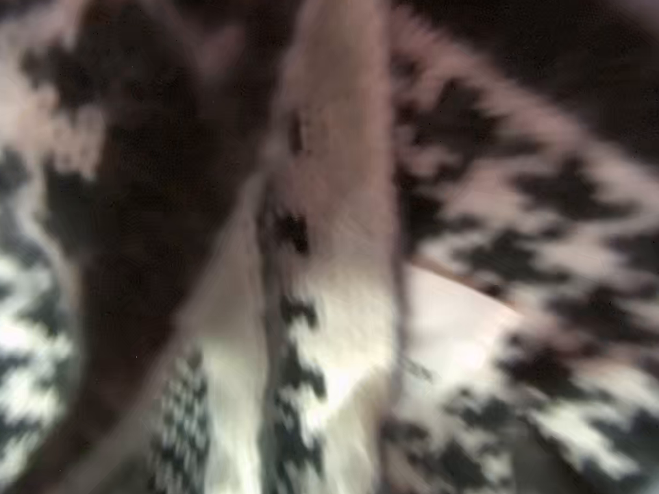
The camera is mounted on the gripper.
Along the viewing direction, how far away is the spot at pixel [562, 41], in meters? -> 0.086
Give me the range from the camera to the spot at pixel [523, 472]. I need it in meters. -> 0.088
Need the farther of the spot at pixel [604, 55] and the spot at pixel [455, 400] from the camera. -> spot at pixel [455, 400]
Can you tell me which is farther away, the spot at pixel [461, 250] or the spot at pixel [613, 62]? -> spot at pixel [461, 250]
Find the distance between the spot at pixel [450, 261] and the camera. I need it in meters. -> 0.110
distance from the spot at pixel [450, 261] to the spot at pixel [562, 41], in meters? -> 0.051
